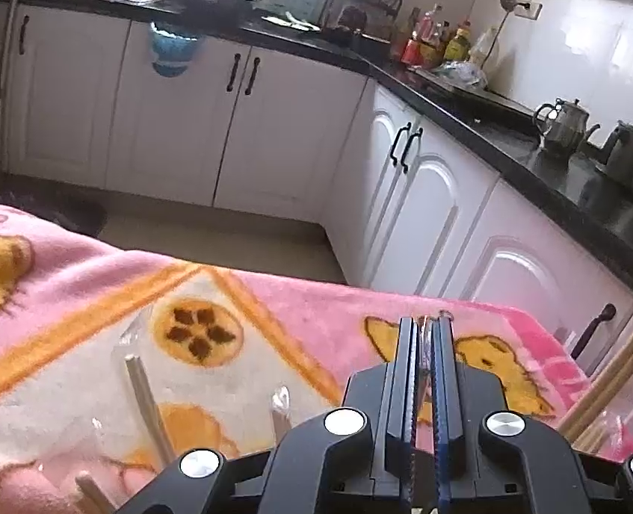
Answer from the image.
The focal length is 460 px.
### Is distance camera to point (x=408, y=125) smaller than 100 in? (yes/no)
yes

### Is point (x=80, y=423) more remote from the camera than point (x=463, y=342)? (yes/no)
no

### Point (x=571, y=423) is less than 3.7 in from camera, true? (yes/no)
no

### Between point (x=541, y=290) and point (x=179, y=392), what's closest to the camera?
point (x=179, y=392)

